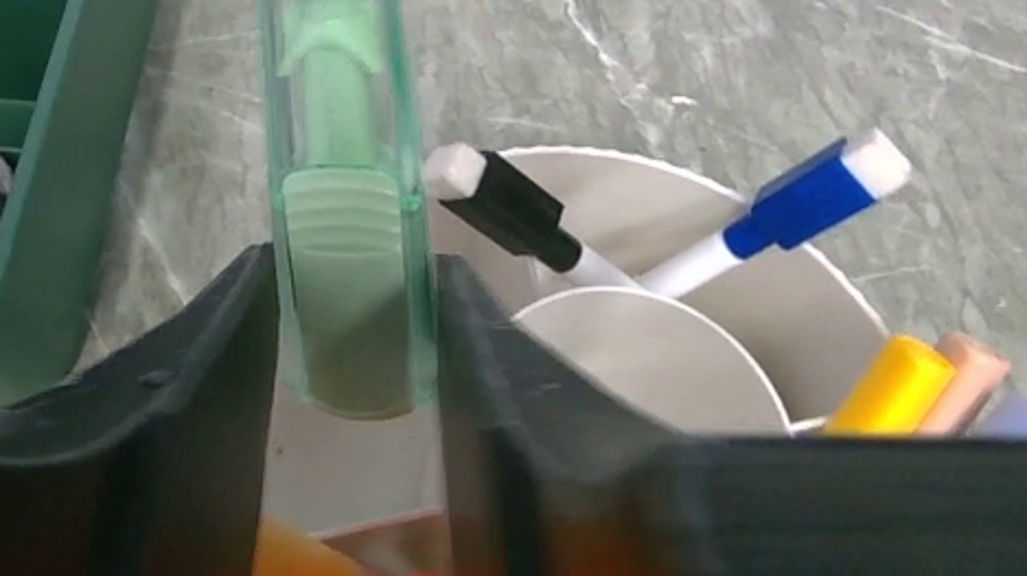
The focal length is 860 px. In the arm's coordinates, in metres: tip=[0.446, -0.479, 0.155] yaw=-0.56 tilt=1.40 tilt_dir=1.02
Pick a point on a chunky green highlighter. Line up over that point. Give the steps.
Chunky green highlighter: pixel (340, 97)
Going straight down, the gripper lands at: (359, 271)
Error right in the image ~ -0.003 m
Error up in the image ~ 0.018 m
Image right, in the arm's axes = (cos(yaw), sin(yaw)) = (cos(-0.56), sin(-0.56)) = (0.847, -0.531)
Image up, in the arm's axes = (-sin(yaw), cos(yaw)) = (0.531, 0.847)
Move = error right * image right + error up * image up = -0.003 * (0.847, -0.531) + 0.018 * (0.531, 0.847) = (0.007, 0.017) m
Goal = tip + move = (0.446, -0.479) + (0.007, 0.017) = (0.453, -0.462) m
Length of the move = sqrt(0.007**2 + 0.017**2) = 0.018 m
Lined up already (within 0.02 m)? 0.018 < 0.02, so yes
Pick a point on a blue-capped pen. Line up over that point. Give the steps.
Blue-capped pen: pixel (850, 174)
Going straight down, the gripper lands at: (359, 271)
Error right in the image ~ 0.098 m
Error up in the image ~ 0.027 m
Image right, in the arm's axes = (cos(yaw), sin(yaw)) = (cos(-0.56), sin(-0.56)) = (0.847, -0.531)
Image up, in the arm's axes = (-sin(yaw), cos(yaw)) = (0.531, 0.847)
Move = error right * image right + error up * image up = 0.098 * (0.847, -0.531) + 0.027 * (0.531, 0.847) = (0.097, -0.029) m
Goal = tip + move = (0.446, -0.479) + (0.097, -0.029) = (0.543, -0.508) m
Length of the move = sqrt(0.097**2 + (-0.029)**2) = 0.101 m
Lined up already (within 0.02 m)? 0.101 >= 0.02, so no
